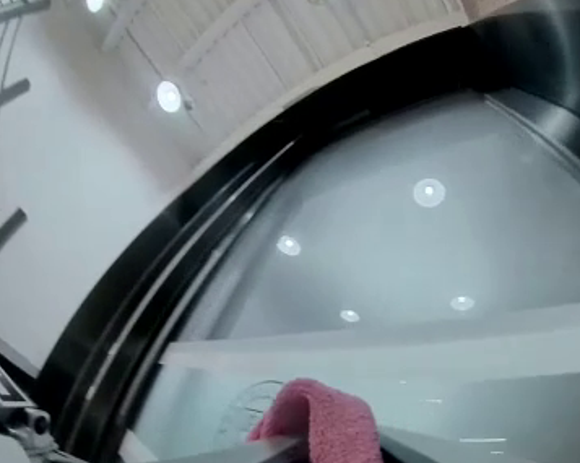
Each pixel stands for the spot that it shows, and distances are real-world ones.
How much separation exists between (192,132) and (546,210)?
5778 mm

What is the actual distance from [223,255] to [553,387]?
0.63 m

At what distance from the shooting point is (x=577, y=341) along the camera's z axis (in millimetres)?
68

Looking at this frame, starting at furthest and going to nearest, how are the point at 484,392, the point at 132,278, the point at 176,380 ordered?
1. the point at 132,278
2. the point at 176,380
3. the point at 484,392

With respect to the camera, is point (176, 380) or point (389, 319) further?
point (176, 380)

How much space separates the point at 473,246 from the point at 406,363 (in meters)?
0.13

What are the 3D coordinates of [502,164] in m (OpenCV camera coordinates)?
(0.262, -0.105, 0.248)

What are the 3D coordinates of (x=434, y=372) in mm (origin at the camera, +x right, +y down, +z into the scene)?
(92, 89, 120)

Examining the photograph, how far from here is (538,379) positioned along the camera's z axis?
0.07 metres

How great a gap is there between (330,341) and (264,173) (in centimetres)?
67.6

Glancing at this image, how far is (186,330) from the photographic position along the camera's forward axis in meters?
0.46

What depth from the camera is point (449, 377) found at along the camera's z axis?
0.11m

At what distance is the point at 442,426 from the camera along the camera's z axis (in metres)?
0.09

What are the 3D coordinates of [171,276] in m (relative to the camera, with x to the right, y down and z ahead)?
(-0.249, 0.084, 0.506)

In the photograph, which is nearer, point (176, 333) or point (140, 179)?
point (176, 333)

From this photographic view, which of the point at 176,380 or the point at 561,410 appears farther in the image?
the point at 176,380

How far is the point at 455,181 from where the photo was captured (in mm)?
285

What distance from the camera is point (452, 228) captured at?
222mm

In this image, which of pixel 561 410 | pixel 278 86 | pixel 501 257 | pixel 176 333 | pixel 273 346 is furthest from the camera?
pixel 278 86

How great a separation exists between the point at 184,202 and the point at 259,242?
4.478 feet

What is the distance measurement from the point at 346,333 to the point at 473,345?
4.40 inches

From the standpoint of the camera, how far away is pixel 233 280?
49.4cm

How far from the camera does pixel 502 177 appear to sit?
9.01 inches
